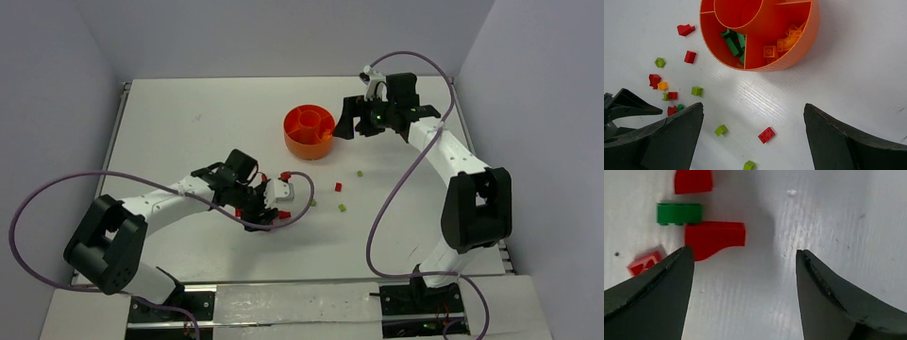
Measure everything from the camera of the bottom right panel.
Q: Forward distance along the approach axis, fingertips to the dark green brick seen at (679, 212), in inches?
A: 1.2 in
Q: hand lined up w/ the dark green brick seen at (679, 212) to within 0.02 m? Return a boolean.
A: false
